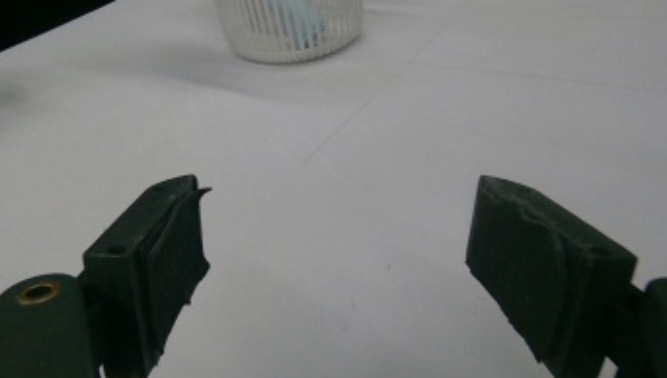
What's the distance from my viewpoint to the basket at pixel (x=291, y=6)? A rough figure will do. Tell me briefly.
Maybe 12 in.
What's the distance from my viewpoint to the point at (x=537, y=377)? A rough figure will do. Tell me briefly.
Maybe 5 in.
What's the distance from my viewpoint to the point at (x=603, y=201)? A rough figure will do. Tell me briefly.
Maybe 7 in.
